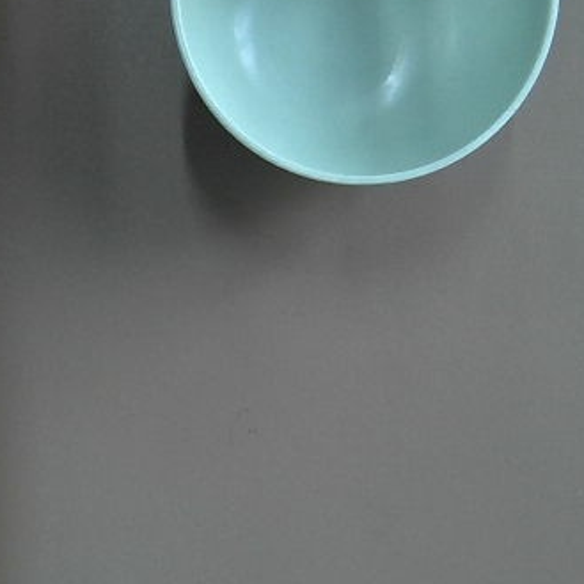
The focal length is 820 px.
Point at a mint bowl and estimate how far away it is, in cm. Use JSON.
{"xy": [364, 32], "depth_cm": 33.8}
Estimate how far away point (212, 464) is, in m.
0.352
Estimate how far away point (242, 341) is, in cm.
35.0
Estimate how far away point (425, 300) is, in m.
0.350
